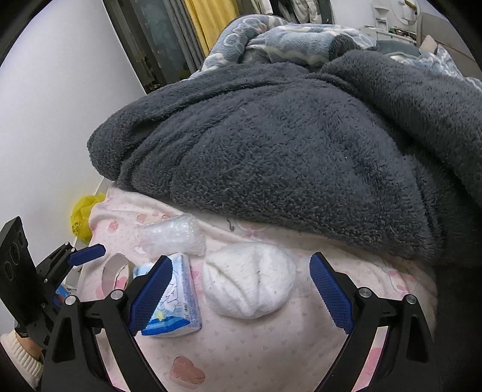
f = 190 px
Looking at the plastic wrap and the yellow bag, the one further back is the yellow bag.
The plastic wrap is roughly 34 mm across.
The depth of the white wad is 102 mm.
